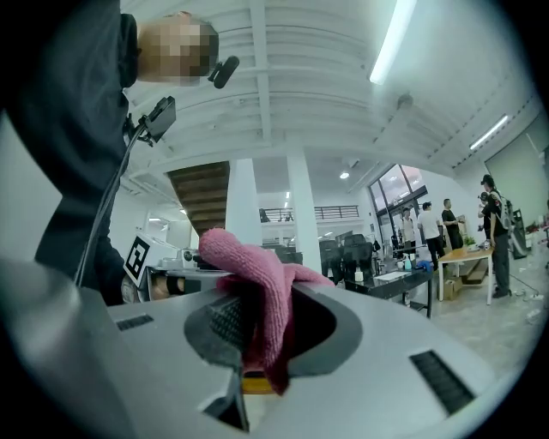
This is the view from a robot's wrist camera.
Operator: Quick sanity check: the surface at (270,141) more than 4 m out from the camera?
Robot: no
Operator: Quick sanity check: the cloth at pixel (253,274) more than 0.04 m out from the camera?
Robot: yes
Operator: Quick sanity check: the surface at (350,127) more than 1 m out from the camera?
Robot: yes
